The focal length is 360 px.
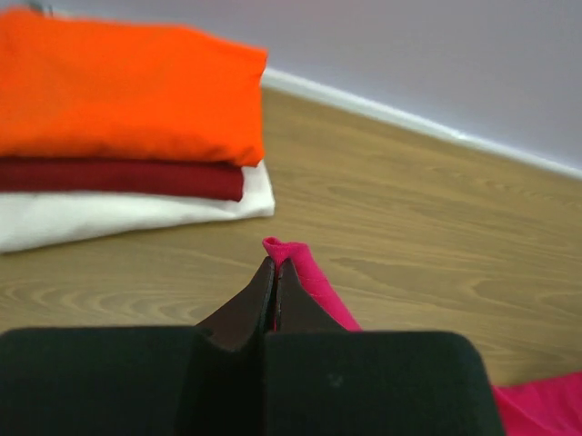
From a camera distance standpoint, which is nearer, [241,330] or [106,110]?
[241,330]

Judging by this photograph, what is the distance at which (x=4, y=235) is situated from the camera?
28.8 centimetres

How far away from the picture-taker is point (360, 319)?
0.376m

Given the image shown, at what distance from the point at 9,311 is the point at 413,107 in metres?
0.545

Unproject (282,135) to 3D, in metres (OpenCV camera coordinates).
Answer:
(-0.014, -0.110, 0.453)

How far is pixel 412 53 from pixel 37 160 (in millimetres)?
438

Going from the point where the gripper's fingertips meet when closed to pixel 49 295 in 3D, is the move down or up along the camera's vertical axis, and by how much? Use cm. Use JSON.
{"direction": "down", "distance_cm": 4.4}

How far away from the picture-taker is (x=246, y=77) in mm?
374

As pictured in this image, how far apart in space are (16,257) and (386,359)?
0.370 m

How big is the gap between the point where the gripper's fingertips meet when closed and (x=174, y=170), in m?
0.204

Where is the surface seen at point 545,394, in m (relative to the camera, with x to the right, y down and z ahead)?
(0.280, 0.192, 0.392)

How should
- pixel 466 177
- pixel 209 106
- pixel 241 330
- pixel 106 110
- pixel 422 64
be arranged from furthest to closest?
pixel 466 177, pixel 422 64, pixel 209 106, pixel 106 110, pixel 241 330

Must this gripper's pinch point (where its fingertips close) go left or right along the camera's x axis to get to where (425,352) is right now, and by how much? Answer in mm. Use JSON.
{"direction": "right", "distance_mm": 18}

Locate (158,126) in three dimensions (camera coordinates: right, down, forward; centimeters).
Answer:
(-11.1, -7.9, 29.3)

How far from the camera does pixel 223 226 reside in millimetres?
375

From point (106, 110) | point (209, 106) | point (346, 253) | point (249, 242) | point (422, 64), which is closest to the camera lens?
point (106, 110)

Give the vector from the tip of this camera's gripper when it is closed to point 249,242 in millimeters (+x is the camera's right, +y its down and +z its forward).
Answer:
(-40, 2, 228)

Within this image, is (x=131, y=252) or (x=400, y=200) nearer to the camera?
(x=131, y=252)

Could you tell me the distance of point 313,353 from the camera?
3.3cm

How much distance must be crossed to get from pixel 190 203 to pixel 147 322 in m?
0.114

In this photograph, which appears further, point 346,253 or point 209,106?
point 346,253

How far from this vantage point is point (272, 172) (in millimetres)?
424

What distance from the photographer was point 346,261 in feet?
1.317

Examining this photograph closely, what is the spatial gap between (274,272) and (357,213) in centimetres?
32.0

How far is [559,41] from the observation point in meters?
0.433

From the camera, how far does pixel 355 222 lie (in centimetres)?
42.9

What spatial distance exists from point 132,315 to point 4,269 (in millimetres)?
113
